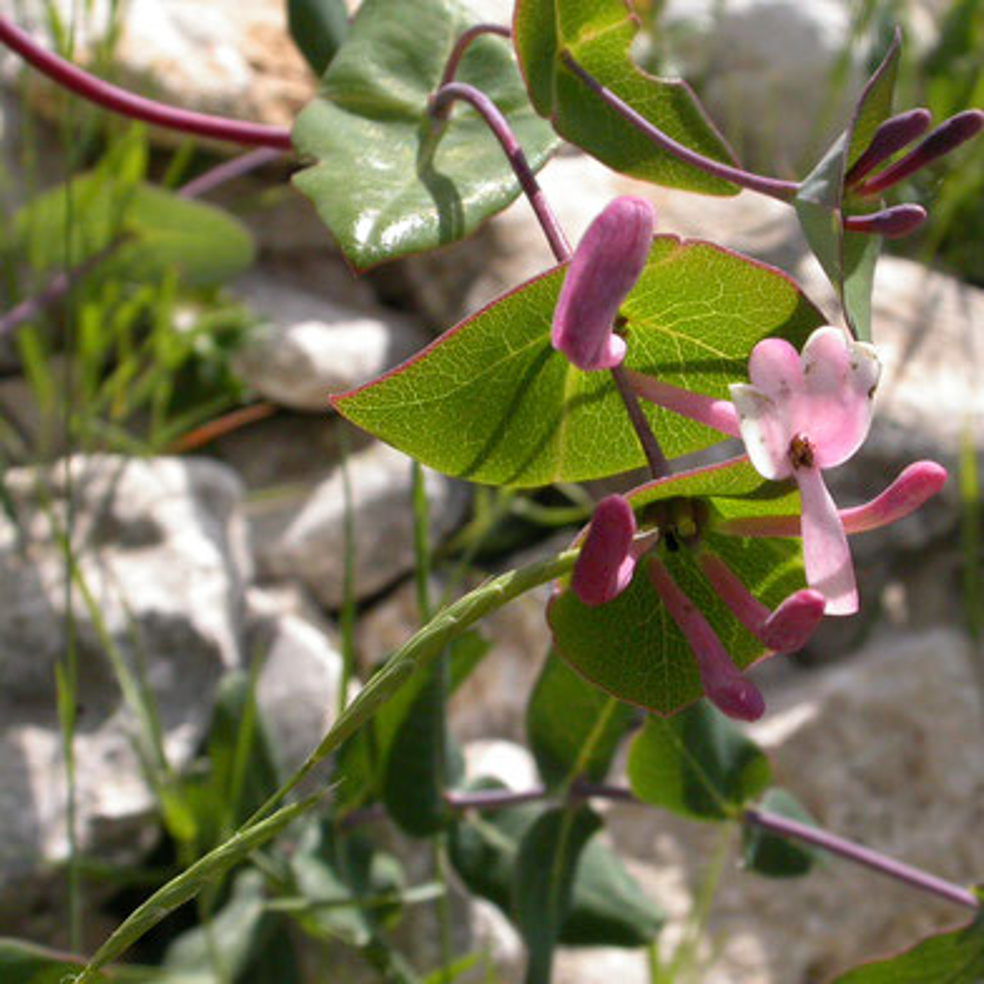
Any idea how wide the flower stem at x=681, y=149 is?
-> 0.002m
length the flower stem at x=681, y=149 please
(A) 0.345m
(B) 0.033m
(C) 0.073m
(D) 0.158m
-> B
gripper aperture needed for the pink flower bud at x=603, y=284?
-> 0.007m
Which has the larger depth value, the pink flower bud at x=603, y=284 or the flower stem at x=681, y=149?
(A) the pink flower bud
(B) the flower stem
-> B
